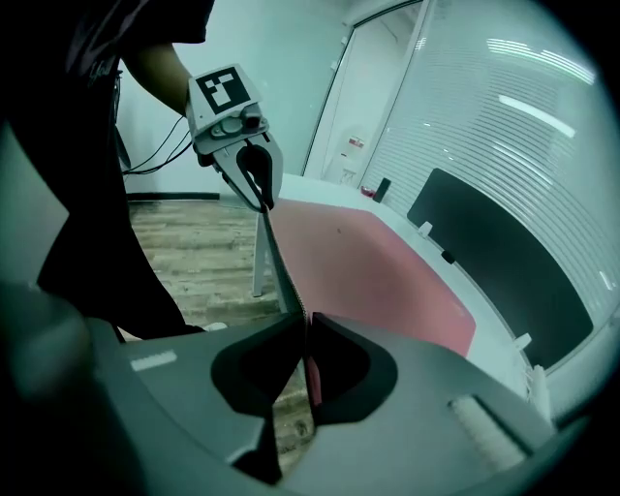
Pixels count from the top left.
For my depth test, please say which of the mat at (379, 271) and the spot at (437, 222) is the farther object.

spot at (437, 222)

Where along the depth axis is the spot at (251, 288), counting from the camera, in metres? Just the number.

0.921

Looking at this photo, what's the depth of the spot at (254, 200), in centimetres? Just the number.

18.8

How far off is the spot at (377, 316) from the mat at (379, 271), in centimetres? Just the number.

8.7

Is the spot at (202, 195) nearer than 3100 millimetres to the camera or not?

Yep

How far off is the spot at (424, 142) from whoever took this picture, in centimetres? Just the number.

45.8

